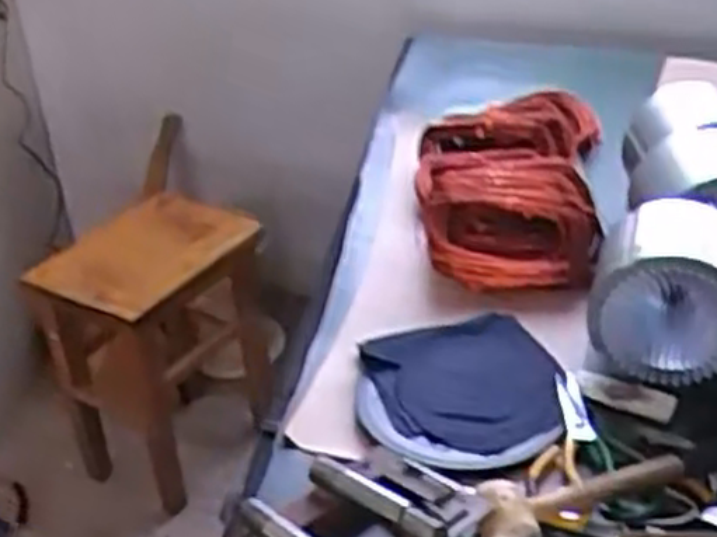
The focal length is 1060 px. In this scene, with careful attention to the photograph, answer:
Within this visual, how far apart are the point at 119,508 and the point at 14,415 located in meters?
0.251

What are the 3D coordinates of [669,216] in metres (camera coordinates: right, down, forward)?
(0.297, -0.050, 0.984)

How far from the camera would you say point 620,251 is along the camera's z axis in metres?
0.961

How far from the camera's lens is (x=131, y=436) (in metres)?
1.955

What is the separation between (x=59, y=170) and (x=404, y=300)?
1.364 m

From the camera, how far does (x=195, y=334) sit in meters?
2.084

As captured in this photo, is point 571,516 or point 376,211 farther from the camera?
point 376,211

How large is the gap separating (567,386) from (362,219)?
0.362 meters

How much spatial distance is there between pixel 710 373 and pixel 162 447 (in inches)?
47.45

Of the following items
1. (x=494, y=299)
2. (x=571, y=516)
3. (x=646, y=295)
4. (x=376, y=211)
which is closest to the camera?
(x=571, y=516)

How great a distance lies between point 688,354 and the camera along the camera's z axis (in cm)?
96.5

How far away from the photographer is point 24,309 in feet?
6.644

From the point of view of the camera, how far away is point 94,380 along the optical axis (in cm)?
195.2

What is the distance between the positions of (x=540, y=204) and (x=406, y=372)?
27.7 centimetres

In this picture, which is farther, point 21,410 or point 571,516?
point 21,410

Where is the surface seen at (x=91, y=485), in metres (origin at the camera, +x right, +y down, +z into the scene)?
(-0.468, 0.393, 1.965)

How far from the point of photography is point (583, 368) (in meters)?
1.011

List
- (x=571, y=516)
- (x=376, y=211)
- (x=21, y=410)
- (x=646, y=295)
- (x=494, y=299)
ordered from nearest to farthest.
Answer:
(x=571, y=516) < (x=646, y=295) < (x=494, y=299) < (x=376, y=211) < (x=21, y=410)

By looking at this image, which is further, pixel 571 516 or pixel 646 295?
pixel 646 295

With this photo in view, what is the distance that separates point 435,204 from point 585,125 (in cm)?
28.8

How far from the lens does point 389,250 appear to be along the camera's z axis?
3.839ft

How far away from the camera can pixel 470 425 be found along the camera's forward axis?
946 millimetres

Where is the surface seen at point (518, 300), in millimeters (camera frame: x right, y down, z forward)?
(170, 35, 1106)
